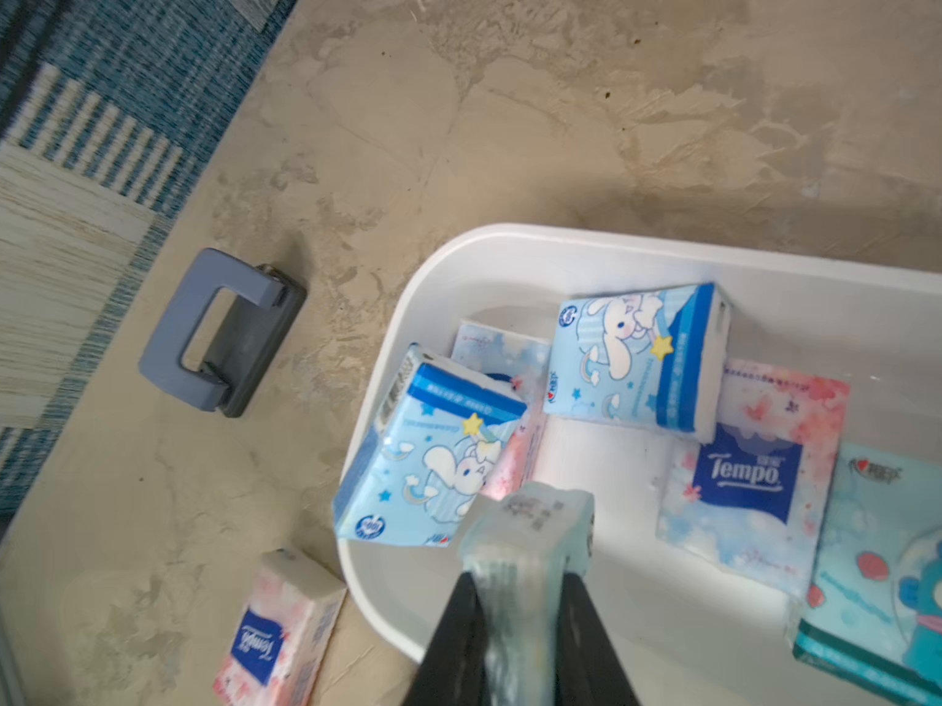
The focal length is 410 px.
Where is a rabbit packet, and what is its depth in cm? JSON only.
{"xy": [639, 351], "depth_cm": 16.5}
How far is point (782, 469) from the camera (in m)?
0.153
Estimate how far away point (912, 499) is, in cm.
13.8
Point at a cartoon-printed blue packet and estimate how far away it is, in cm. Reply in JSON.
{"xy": [447, 418], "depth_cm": 16.2}
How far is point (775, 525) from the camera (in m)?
0.152
